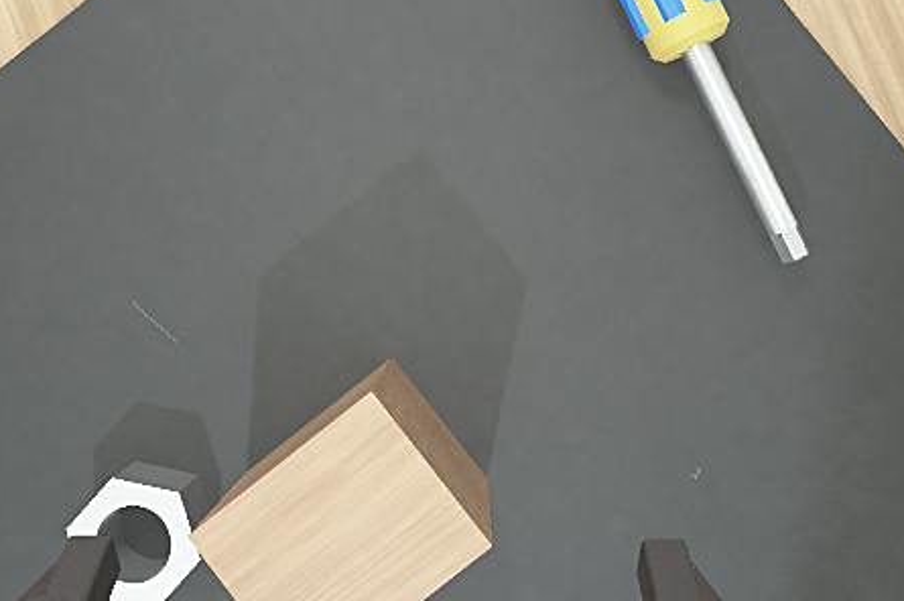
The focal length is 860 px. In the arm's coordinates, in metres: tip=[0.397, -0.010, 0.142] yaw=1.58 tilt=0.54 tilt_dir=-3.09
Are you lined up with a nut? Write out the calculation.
Nut: pixel (165, 498)
Spot straight below the gripper: (429, 367)
Error right in the picture ≈ -0.083 m
Error up in the picture ≈ -0.039 m
Picture right, in the arm's axes = (cos(yaw), sin(yaw)) = (cos(1.58), sin(1.58)) = (-0.009, 1.000)
Picture up, in the arm's axes = (-sin(yaw), cos(yaw)) = (-1.000, -0.009)
Move = error right × picture right + error up × picture up = -0.083 × (-0.009, 1.000) + (-0.039) × (-1.000, -0.009) = (0.040, -0.083) m
Target = tip + move = (0.397, -0.010) + (0.040, -0.083) = (0.437, -0.093) m
Distance to move = √(0.040² + (-0.083)²) = 0.092 m
Lined up (within 0.02 m)? 0.092 ≥ 0.02, so no
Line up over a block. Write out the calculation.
Block: pixel (352, 506)
Spot straight below the gripper: (429, 367)
Error right in the picture ≈ -0.018 m
Error up in the picture ≈ -0.027 m
Picture right, in the arm's axes = (cos(yaw), sin(yaw)) = (cos(1.58), sin(1.58)) = (-0.009, 1.000)
Picture up, in the arm's axes = (-sin(yaw), cos(yaw)) = (-1.000, -0.009)
Move = error right × picture right + error up × picture up = -0.018 × (-0.009, 1.000) + (-0.027) × (-1.000, -0.009) = (0.027, -0.018) m
Target = tip + move = (0.397, -0.010) + (0.027, -0.018) = (0.424, -0.028) m
Distance to move = √(0.027² + (-0.018)²) = 0.032 m
Lined up already (within 0.02 m)? 0.032 ≥ 0.02, so no
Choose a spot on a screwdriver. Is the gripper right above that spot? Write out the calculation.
Screwdriver: pixel (683, 27)
Spot straight below the gripper: (429, 367)
Error right in the picture ≈ 0.079 m
Error up in the picture ≈ 0.109 m
Picture right, in the arm's axes = (cos(yaw), sin(yaw)) = (cos(1.58), sin(1.58)) = (-0.009, 1.000)
Picture up, in the arm's axes = (-sin(yaw), cos(yaw)) = (-1.000, -0.009)
Move = error right × picture right + error up × picture up = 0.079 × (-0.009, 1.000) + 0.109 × (-1.000, -0.009) = (-0.110, 0.078) m
Target = tip + move = (0.397, -0.010) + (-0.110, 0.078) = (0.287, 0.068) m
Distance to move = √((-0.110)² + 0.078²) = 0.135 m
Lined up (within 0.02 m)? 0.135 ≥ 0.02, so no
